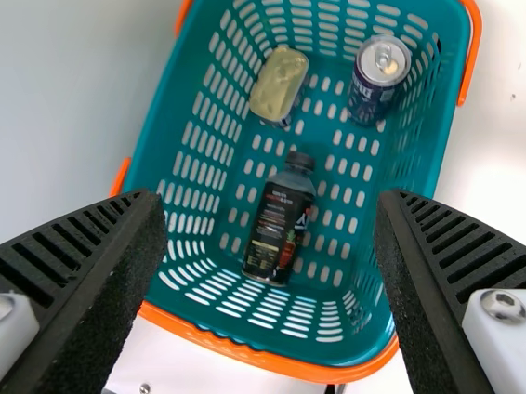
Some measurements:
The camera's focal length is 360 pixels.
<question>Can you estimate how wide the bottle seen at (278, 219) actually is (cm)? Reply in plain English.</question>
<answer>To fit around the bottle seen at (278, 219), the fingers should spread 6.2cm.</answer>
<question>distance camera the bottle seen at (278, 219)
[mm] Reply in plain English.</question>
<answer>Looking through the camera, the bottle seen at (278, 219) is about 433mm away.</answer>
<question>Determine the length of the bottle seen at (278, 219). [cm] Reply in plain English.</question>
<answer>The longest side of the bottle seen at (278, 219) is approximately 16.2cm.</answer>
